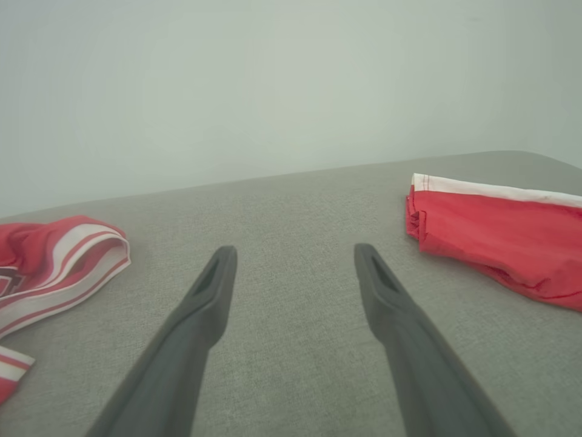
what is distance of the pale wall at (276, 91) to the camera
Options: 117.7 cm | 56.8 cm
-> 56.8 cm
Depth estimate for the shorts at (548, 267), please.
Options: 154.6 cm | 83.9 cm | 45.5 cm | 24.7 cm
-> 24.7 cm
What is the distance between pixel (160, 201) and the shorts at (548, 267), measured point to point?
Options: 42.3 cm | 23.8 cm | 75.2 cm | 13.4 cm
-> 42.3 cm
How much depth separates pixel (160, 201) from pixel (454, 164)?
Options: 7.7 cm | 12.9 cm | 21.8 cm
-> 12.9 cm
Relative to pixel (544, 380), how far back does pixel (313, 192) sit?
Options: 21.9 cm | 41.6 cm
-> 21.9 cm
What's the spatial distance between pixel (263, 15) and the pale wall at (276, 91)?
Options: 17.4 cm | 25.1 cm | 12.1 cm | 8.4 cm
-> 12.1 cm
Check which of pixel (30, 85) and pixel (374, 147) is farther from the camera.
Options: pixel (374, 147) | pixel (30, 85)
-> pixel (374, 147)
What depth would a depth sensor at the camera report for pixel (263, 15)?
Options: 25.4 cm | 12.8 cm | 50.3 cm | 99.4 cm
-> 50.3 cm
